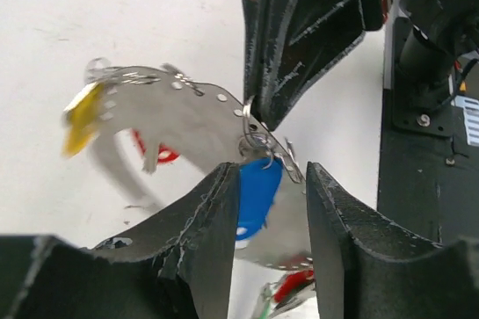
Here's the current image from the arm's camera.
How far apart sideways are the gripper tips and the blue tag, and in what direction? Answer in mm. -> Left: 7mm
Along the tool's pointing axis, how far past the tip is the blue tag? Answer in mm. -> 13mm
